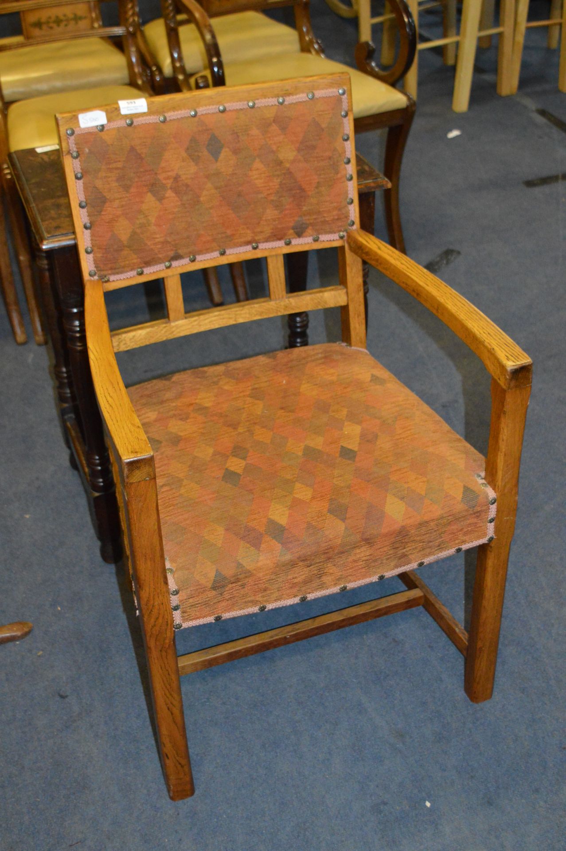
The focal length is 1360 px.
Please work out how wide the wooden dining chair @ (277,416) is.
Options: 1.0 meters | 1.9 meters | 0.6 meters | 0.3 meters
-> 0.6 meters
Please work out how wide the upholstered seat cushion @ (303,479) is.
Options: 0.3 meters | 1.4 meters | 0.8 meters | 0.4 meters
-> 0.4 meters
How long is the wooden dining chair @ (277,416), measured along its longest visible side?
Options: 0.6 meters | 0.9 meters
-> 0.9 meters
